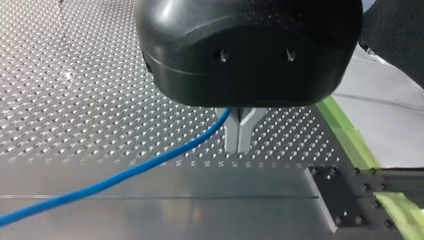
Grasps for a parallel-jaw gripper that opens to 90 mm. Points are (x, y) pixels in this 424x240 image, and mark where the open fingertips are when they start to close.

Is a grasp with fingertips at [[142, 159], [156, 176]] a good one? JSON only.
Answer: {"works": true}

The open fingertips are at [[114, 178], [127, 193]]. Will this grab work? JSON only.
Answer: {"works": false, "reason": "off_balance"}

